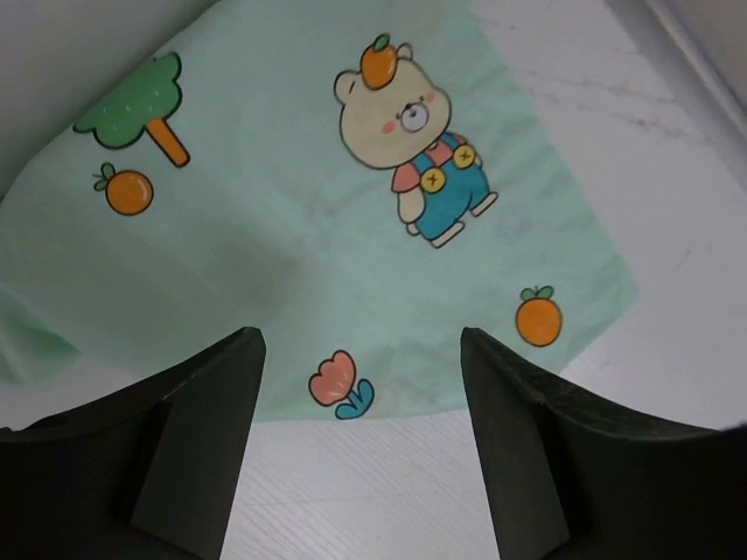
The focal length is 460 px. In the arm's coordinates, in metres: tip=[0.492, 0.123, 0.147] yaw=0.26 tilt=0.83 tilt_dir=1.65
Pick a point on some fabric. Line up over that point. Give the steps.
Fabric: pixel (333, 175)
Going straight down, the gripper lands at: (326, 299)
Gap right in the picture ≈ 0.004 m
Gap up in the picture ≈ 0.071 m
Picture right, in the arm's axes = (cos(yaw), sin(yaw)) = (cos(0.26), sin(0.26)) = (0.966, 0.257)
Picture up, in the arm's axes = (-sin(yaw), cos(yaw)) = (-0.257, 0.966)
Move = gap right * picture right + gap up * picture up = 0.004 * (0.966, 0.257) + 0.071 * (-0.257, 0.966) = (-0.014, 0.070) m
Goal = tip + move = (0.492, 0.123) + (-0.014, 0.070) = (0.478, 0.193) m
Length of the move = sqrt((-0.014)^2 + 0.070^2) = 0.071 m
Lined up already (within 0.02 m)? 0.071 >= 0.02, so no
